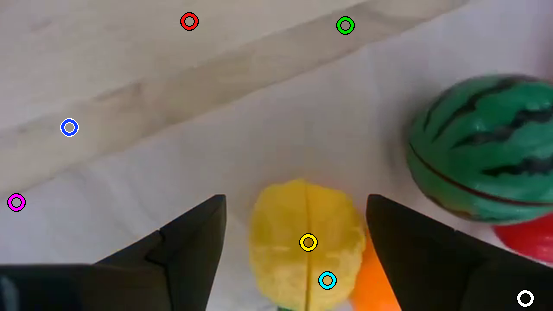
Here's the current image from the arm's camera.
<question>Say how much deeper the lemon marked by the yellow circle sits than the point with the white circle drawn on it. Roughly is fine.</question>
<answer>roughly 57 mm</answer>
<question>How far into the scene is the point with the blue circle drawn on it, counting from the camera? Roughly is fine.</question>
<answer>roughly 110 mm</answer>
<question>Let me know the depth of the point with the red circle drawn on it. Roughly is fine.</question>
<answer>roughly 111 mm</answer>
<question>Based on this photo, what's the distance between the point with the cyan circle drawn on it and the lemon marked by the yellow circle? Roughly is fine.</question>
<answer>roughly 16 mm</answer>
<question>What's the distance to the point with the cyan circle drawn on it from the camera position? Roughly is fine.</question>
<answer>roughly 106 mm</answer>
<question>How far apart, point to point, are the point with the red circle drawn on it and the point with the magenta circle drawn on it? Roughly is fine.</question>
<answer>roughly 101 mm</answer>
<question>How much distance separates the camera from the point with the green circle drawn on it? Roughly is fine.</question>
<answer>roughly 126 mm</answer>
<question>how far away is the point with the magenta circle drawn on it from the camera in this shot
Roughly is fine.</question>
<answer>roughly 112 mm</answer>
